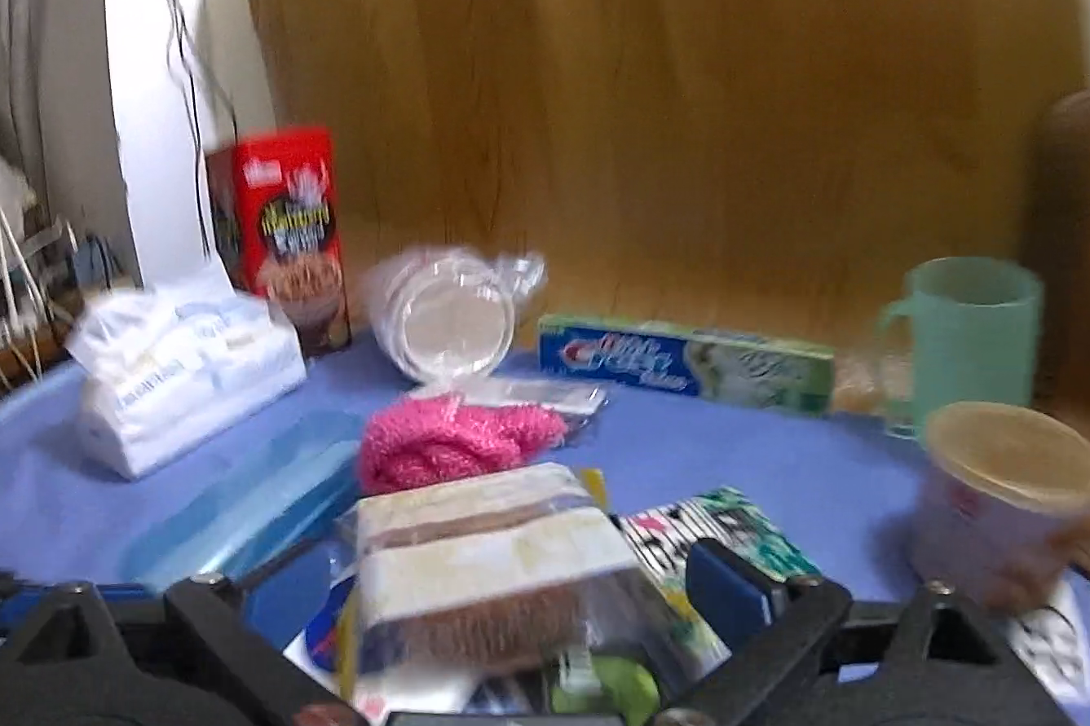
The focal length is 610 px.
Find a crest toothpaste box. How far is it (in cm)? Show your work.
Pixel: (695, 362)
Edge pixels: (681, 393), (689, 328)
Span in the image = √((689 - 681)² + (393 - 328)²) = 65 px
Physical span ≈ 4.0 cm
Depth = focal length · physical span / span in the image = 610 · 4.0 / 65 = 37.5 cm
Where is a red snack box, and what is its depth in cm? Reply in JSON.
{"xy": [270, 185], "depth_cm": 39.9}
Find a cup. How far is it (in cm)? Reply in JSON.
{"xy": [1012, 490], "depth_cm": 14.8}
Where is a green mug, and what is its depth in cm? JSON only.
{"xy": [972, 310], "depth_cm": 23.3}
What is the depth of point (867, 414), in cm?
32.0
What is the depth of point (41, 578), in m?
0.221
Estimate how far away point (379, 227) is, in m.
0.543
